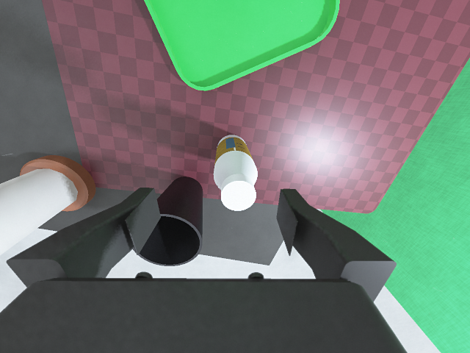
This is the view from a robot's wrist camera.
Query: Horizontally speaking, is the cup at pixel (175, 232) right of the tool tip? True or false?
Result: false
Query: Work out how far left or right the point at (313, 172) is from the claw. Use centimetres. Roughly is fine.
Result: 15cm to the right
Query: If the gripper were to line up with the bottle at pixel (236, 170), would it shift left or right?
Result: right
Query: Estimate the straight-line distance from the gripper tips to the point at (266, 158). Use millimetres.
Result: 182mm
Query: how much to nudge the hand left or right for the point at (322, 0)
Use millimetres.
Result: 110mm to the right
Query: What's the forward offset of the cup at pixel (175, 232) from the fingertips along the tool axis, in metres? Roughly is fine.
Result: 0.10m
